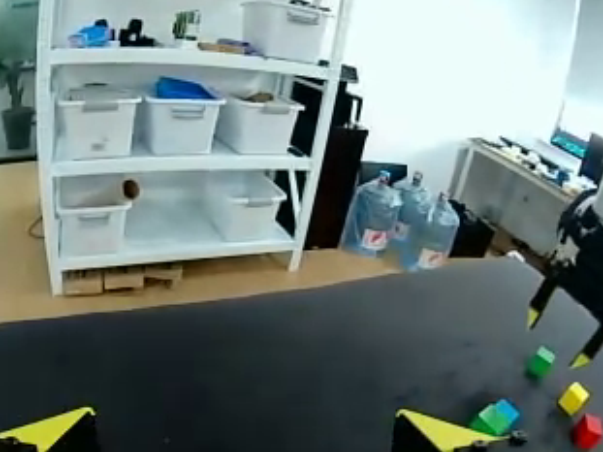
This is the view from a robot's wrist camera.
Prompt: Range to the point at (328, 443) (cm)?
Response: 34.8 centimeters.

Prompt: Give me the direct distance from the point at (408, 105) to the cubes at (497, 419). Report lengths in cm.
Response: 237.2 centimeters.

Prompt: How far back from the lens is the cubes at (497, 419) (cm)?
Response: 37.4 centimeters.

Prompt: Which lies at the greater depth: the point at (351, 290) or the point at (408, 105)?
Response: The point at (408, 105).

